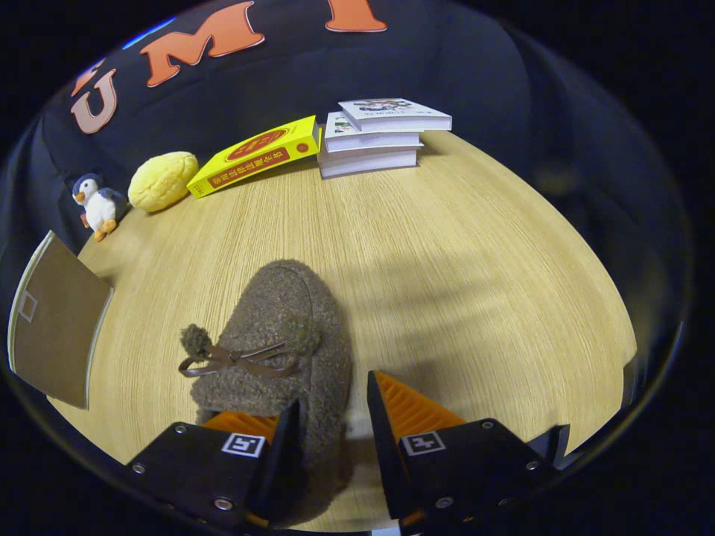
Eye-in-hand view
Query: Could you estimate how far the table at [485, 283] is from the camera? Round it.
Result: Somewhere near 21 centimeters.
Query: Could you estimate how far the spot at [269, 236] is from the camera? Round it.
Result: Somewhere near 29 centimeters.
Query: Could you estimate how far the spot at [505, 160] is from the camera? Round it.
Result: Somewhere near 64 centimeters.
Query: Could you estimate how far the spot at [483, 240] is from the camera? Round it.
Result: Somewhere near 25 centimeters.
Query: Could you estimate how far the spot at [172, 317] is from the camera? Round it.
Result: Somewhere near 22 centimeters.
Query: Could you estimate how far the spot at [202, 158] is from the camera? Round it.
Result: Somewhere near 56 centimeters.
